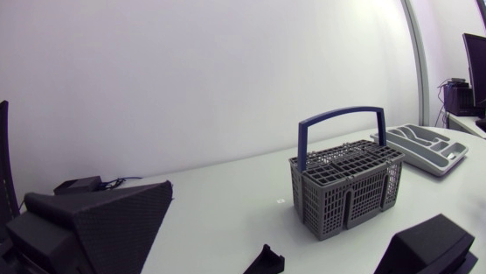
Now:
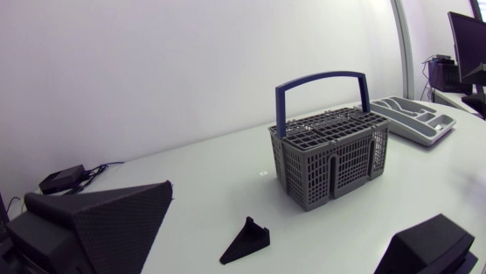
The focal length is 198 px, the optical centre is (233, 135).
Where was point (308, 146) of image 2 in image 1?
[327, 182]
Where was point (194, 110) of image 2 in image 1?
[215, 132]
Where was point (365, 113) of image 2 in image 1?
[382, 146]
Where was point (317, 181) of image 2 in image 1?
[332, 214]
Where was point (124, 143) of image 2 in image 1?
[143, 159]
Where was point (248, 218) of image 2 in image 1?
[265, 245]
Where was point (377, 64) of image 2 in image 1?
[394, 88]
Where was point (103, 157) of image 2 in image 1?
[121, 170]
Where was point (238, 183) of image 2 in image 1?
[256, 209]
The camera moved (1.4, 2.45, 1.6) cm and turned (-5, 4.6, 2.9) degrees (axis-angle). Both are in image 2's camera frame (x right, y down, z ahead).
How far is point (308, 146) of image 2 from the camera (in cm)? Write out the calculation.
In image 1: (327, 182)
Lens distortion: too large to triangulate
Depth: about 28.2 cm
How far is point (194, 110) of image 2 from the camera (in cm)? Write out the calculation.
In image 1: (215, 132)
Lens distortion: small
Without the rotation = (215, 132) rotated by (5, -4.6, -2.9) degrees = (198, 116)
Parallax in y = 116 - 110 = 6 px, too small to triangulate
Depth: about 78.1 cm
